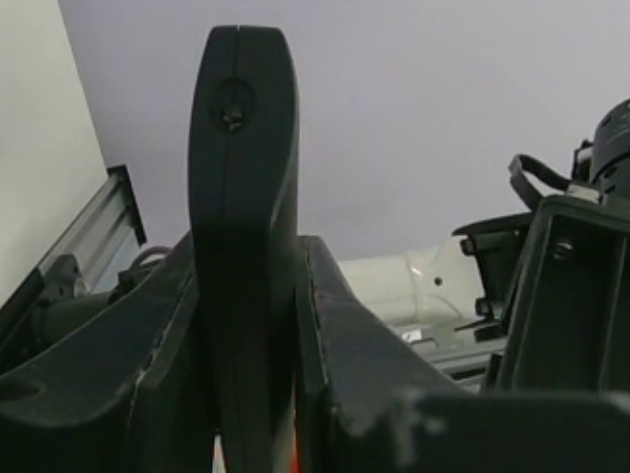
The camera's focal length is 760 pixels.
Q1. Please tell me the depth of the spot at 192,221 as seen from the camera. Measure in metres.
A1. Approximately 0.085 m

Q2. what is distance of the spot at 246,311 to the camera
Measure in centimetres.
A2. Approximately 9.6 cm

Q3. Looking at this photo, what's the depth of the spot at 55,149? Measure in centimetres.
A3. Approximately 66.0 cm

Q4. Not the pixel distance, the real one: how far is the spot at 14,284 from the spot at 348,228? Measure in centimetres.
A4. Approximately 40.9 cm

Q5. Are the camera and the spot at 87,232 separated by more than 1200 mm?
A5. No

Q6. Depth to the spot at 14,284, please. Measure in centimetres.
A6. Approximately 54.1 cm

